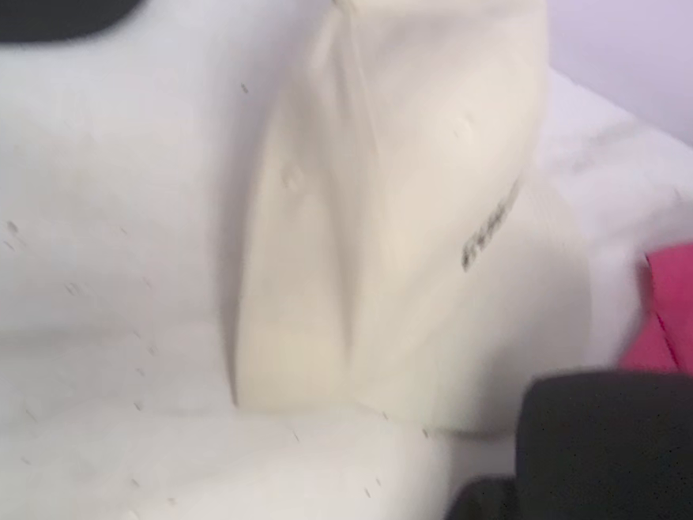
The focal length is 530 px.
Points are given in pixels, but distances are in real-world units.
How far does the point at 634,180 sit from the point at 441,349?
0.244m

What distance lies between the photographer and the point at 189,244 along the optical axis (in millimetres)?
223

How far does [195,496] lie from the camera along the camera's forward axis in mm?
185

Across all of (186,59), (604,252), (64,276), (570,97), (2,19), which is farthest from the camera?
(570,97)

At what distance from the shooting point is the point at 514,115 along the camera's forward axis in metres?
0.223

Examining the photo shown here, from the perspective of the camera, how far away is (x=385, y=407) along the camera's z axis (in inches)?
9.63

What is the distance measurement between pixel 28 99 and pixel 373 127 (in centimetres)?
14.1

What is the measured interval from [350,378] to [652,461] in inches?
4.18

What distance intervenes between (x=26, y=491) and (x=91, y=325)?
0.197 feet

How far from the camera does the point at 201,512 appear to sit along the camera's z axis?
0.604 ft

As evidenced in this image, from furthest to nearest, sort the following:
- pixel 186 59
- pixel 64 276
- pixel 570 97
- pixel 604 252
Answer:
1. pixel 570 97
2. pixel 604 252
3. pixel 186 59
4. pixel 64 276

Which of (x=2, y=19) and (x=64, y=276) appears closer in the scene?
(x=64, y=276)

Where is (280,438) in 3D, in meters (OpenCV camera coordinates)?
(-0.028, 0.069, 0.212)

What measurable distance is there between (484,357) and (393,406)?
0.177 feet

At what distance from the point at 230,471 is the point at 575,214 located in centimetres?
27.8

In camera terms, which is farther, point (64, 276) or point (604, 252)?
point (604, 252)

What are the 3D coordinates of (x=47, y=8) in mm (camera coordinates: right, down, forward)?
(-129, -100, 221)

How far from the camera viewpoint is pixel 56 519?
0.515ft

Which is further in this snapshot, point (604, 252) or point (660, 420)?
point (604, 252)

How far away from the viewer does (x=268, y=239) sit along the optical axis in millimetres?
208

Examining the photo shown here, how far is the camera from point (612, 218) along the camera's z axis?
397 mm

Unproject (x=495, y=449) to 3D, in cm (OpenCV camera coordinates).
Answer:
(7.0, 8.8, 27.2)

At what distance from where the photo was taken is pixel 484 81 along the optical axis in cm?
21.4
